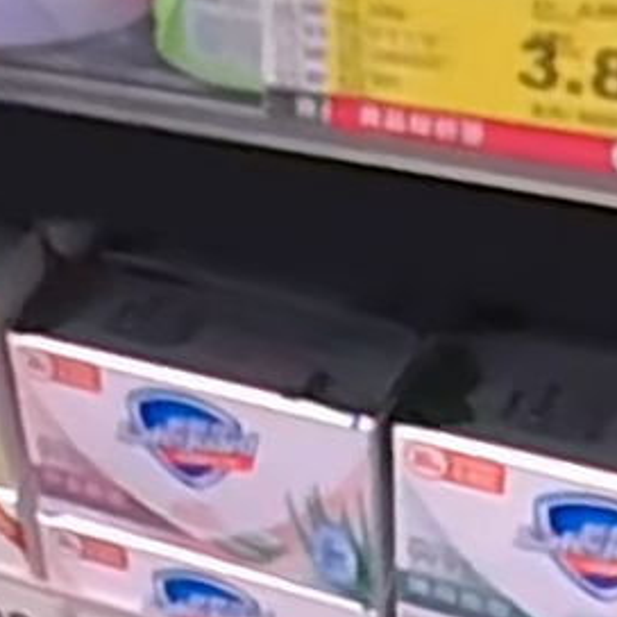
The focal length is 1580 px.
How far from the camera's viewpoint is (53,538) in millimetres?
432

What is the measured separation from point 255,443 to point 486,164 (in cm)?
10.4

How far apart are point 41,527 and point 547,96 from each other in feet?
0.667

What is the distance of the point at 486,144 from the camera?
0.311 metres

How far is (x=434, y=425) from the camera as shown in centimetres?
36.2

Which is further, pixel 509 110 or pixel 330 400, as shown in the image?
pixel 330 400

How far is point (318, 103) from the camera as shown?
0.321 meters

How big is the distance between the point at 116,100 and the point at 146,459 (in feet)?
0.328

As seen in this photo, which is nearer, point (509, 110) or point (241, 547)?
point (509, 110)

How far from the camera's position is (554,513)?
0.357 meters

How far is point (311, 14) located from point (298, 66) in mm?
12

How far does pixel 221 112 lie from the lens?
33.9 cm

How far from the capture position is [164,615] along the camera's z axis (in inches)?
16.99

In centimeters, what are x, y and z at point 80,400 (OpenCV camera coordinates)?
(-5.7, 2.3, 39.7)

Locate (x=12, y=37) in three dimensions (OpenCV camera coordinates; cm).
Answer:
(-6.7, -6.1, 34.9)

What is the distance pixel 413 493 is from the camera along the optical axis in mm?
370

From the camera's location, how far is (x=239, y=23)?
1.042 ft

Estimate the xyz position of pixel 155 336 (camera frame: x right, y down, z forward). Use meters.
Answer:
(-0.038, 0.007, 0.390)

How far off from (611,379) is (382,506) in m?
0.061

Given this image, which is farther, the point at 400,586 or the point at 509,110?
the point at 400,586
